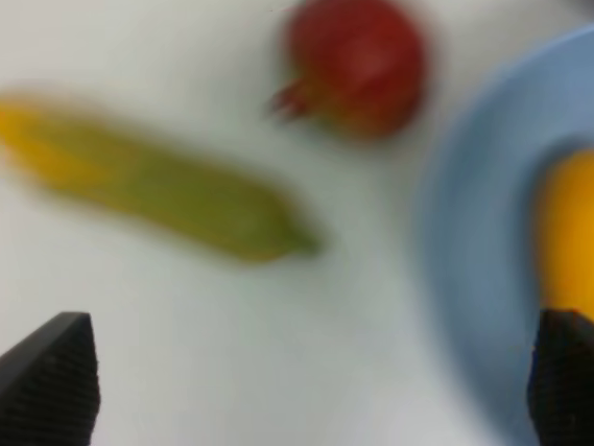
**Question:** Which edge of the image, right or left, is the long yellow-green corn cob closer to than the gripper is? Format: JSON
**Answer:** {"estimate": "left"}

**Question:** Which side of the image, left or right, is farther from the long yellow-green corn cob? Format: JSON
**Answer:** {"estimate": "right"}

